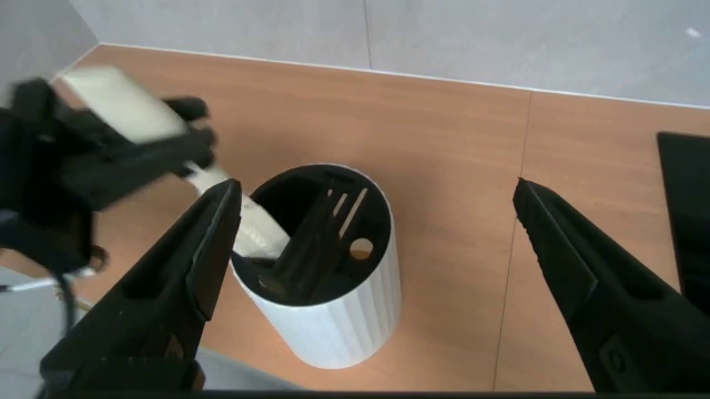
Which is farther from the spot the photo was taken from, the point at (x=475, y=277) or the point at (x=361, y=42)?

the point at (x=361, y=42)

From the camera, how far is the point at (x=280, y=106)?

68.7 centimeters

So how far away from us is the point at (x=57, y=237) in this picture?

22.8 centimeters

I want to know how far the point at (x=473, y=80) is from the camera.

62.1 centimeters

